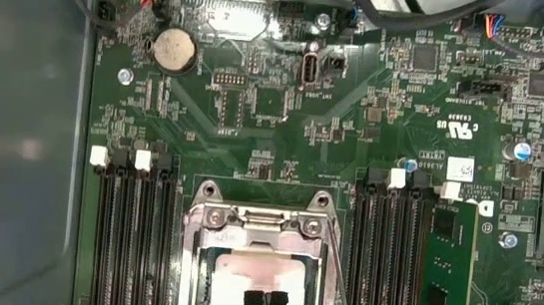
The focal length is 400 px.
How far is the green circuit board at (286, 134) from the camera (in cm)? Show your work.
Physical size ≈ 23.2 cm
Edges: (95, 68), (538, 223)
Size in the image = √((538 − 95)² + (223 − 68)²) = 469 px
Distance from the camera = focal length × physical size / size in the image = 400 × 23.2 / 469 = 19.8 cm
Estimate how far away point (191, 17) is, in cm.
19.5
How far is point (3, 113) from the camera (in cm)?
13.3
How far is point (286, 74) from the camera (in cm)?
19.5
